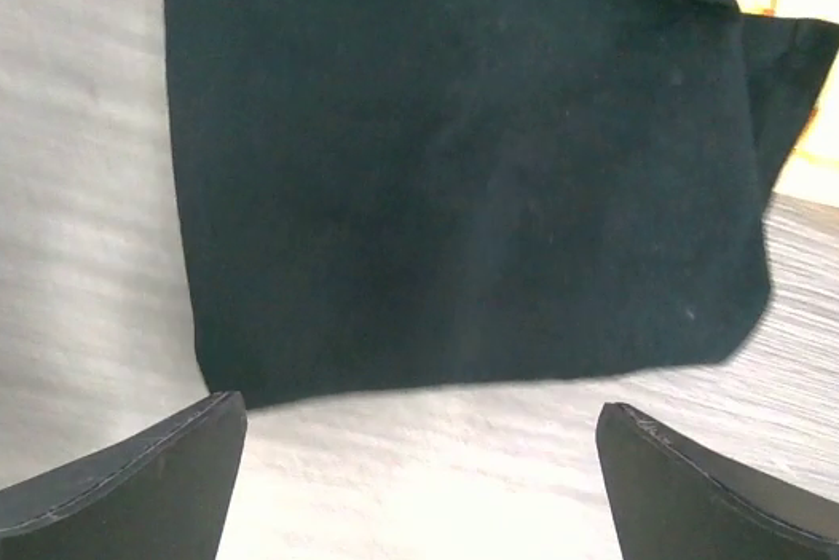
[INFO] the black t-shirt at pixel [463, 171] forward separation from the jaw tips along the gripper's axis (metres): 0.10
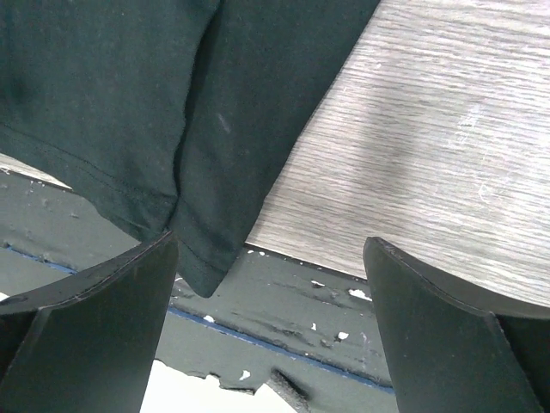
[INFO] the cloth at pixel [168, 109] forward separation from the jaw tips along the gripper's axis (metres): 0.07
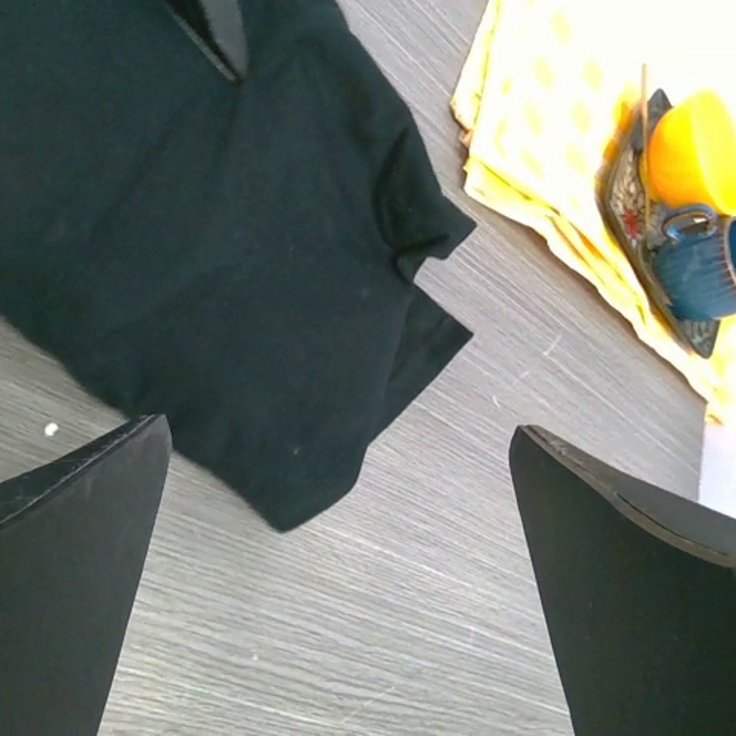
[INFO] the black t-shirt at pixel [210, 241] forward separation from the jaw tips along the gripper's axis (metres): 0.13
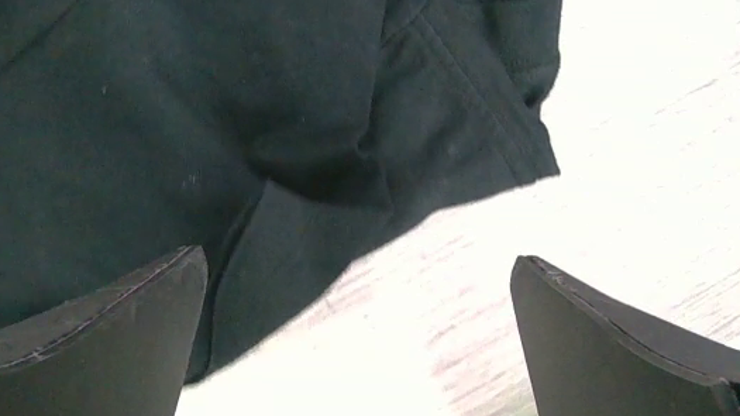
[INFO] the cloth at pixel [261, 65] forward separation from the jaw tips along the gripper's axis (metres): 0.07
